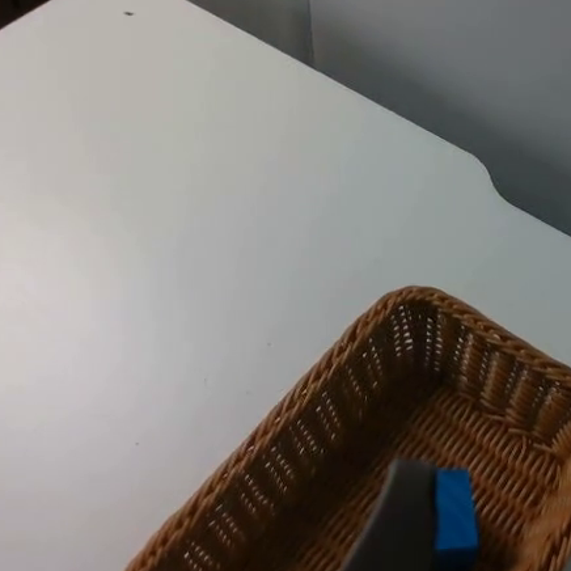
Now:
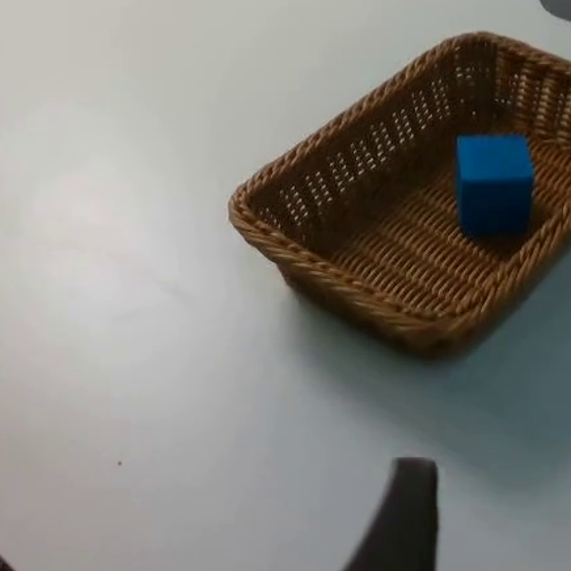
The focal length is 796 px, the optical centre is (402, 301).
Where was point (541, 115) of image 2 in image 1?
[488, 388]
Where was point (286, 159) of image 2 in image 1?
[184, 517]
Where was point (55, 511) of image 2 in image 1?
out of view
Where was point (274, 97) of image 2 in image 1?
[182, 332]
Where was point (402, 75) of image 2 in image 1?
[329, 361]
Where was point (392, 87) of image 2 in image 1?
[316, 381]
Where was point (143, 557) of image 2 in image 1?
out of view
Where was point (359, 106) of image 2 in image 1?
[276, 417]
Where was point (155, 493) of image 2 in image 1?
out of view
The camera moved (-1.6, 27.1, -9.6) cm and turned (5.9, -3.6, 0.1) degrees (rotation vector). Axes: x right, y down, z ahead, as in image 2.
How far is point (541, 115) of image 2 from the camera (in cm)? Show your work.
Same point in image 1: (488, 388)
Lens distortion: small
Without the rotation = (488, 388) rotated by (-5.9, 3.6, -0.1) degrees = (541, 473)
Disparity in y = 473 - 115 = 358 px
Pixels from centre = 473 - 301 = 172 px
Depth = (focal length * move down - pixels from centre * move ahead) / disparity = (796 * 27.1 - 172 * (-9.6)) / 358 = (21571.6 - (-1651.2)) / 358 = 23222.8 / 358 = 64.9 cm
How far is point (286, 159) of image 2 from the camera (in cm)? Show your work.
Same point in image 1: (184, 517)
Lens distortion: small
Without the rotation = (184, 517) rotated by (-5.9, 3.6, -0.1) degrees = (231, 604)
Disparity in y = 604 - 159 = 445 px
Pixels from centre = 604 - 301 = 303 px
Depth = (focal length * move down - pixels from centre * move ahead) / disparity = (796 * 27.1 - 303 * (-9.6)) / 445 = (21571.6 - (-2908.8)) / 445 = 24480.4 / 445 = 55.0 cm
